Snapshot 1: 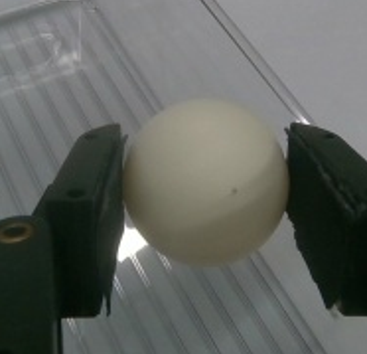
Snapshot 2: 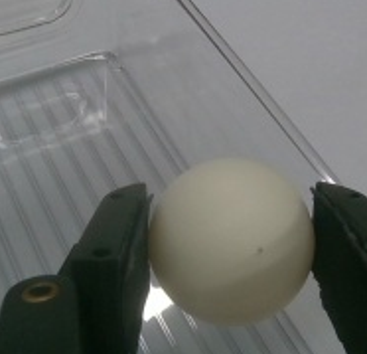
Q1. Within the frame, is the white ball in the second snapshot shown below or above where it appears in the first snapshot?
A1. below

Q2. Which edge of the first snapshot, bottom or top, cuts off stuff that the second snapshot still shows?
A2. top

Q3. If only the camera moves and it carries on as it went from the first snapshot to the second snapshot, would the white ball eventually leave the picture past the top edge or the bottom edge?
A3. the bottom edge

